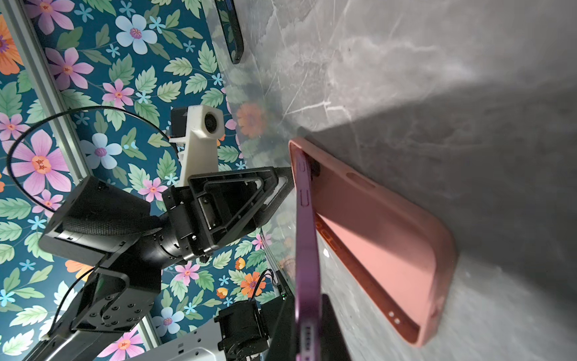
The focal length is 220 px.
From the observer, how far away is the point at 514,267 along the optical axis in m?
0.07

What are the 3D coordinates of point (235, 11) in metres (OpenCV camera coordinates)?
(-0.069, -0.208, 0.298)

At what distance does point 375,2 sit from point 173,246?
262mm

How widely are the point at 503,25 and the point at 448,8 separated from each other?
1.7 cm

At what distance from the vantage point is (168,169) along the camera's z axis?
0.70 meters

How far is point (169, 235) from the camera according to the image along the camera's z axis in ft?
0.81

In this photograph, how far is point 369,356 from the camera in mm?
191

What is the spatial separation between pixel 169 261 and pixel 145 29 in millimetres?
644

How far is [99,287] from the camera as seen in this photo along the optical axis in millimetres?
258

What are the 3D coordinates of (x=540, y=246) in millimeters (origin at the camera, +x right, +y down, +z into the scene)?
(71, 17, 57)

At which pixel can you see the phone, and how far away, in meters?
(305, 244), 0.080 meters

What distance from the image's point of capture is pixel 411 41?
0.255 ft

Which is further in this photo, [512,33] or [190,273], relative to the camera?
[190,273]

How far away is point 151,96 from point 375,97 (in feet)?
2.37

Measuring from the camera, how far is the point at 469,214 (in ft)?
0.24

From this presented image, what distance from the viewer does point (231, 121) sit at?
722 millimetres

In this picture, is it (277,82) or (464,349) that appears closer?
(464,349)

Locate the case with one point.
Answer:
(379, 234)

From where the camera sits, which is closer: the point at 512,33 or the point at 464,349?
the point at 512,33
